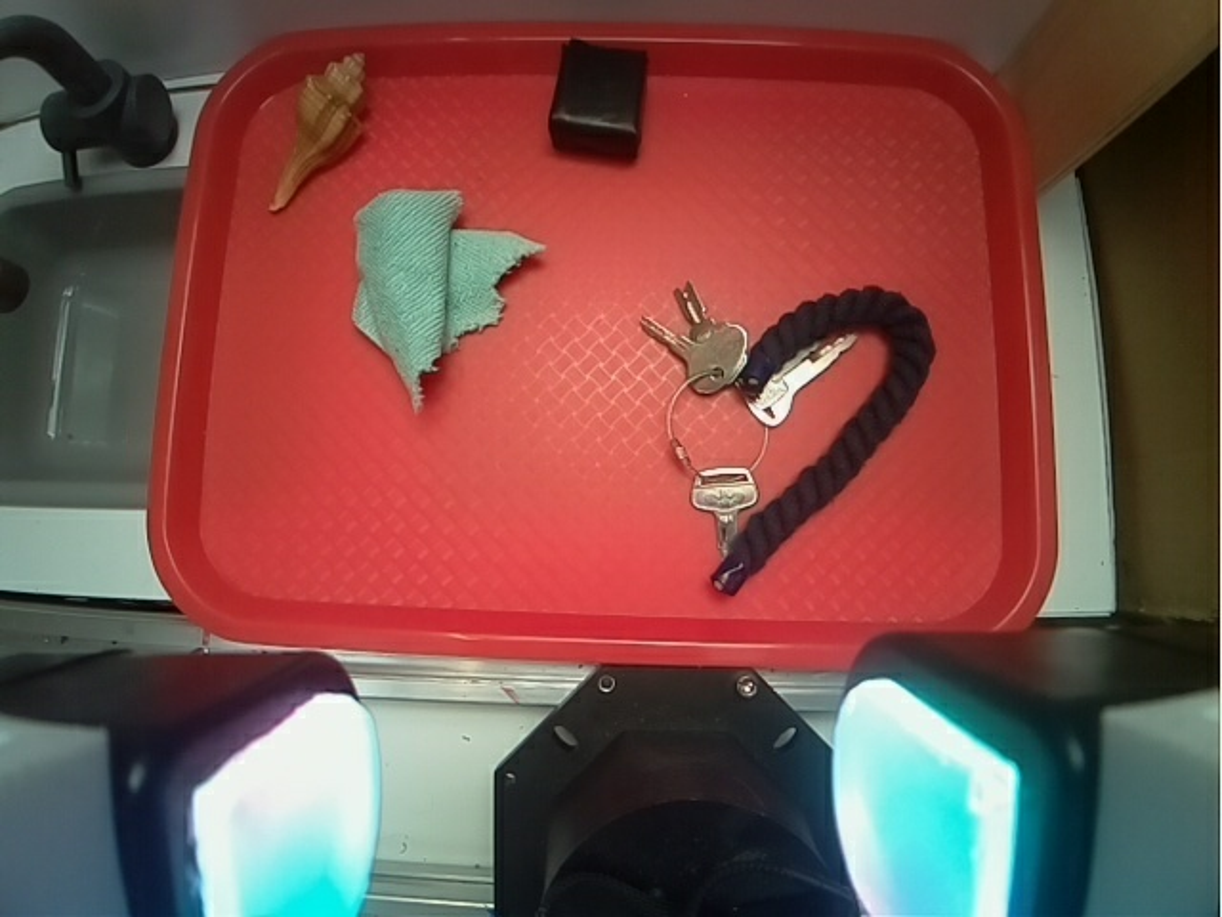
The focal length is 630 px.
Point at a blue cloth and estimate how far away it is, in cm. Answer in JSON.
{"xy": [426, 285], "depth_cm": 27.8}
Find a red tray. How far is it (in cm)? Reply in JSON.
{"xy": [573, 572], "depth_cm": 28.9}
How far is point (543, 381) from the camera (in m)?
0.298
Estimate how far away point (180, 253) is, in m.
0.298
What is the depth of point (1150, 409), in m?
0.276
